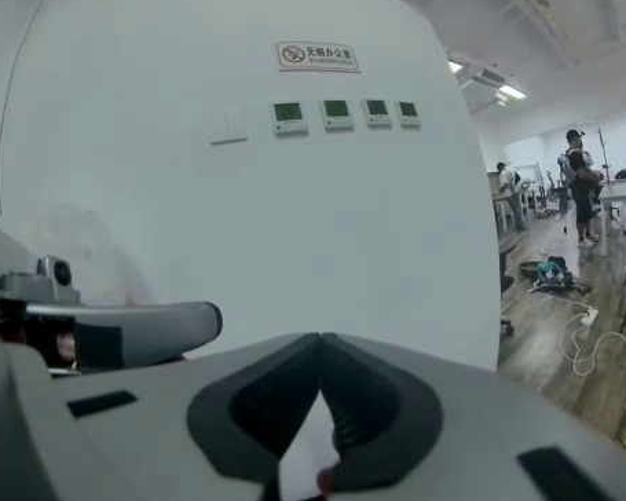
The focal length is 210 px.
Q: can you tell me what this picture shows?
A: a gripper's view of a white wall with some small control panels on it, with a room where people are standing off to the right.
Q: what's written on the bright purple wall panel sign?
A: the sign on the wall isn't purple, it's a whitish one with a no smoking symbol and dark lettering.
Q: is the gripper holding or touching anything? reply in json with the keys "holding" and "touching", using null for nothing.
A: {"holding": null, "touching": null}
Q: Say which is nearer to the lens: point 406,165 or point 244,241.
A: point 244,241
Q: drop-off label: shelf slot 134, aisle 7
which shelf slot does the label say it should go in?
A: it should go in shelf slot 134.
